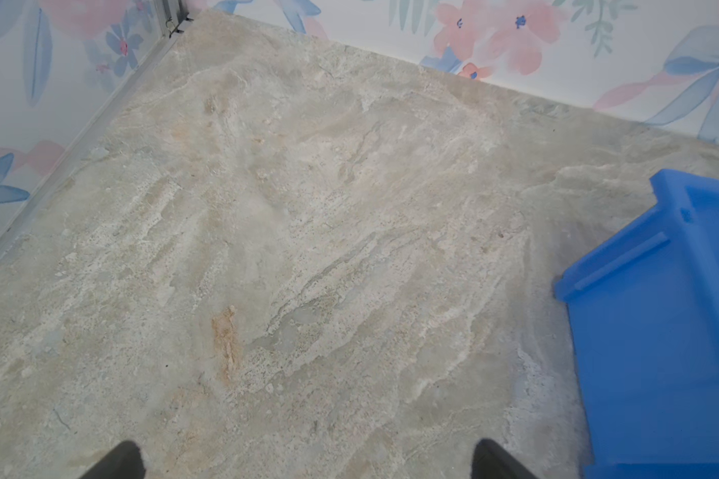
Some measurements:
Is the gripper more to the left than the blue bin at (683, 300) is?
Answer:
Yep
